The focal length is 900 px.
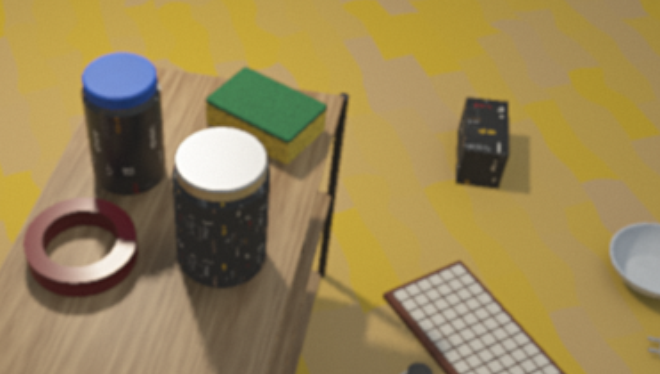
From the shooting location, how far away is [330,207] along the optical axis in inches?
47.25

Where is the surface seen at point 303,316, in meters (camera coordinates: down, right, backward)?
(0.177, -0.036, -1.243)

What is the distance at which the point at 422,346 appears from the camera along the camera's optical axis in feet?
4.032

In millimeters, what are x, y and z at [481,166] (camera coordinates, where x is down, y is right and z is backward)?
(-28, 222, -1427)

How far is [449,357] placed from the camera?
1.203m

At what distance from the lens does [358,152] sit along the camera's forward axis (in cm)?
149.4

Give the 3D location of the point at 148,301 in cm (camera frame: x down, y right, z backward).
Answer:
(10.9, -17.2, -84.2)

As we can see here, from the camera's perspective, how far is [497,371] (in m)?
1.194

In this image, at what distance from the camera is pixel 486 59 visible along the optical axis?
5.539 ft

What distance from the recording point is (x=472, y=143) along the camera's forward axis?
141.9cm

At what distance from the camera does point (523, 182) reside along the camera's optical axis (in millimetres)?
1472

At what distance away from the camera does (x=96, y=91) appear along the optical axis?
849 mm
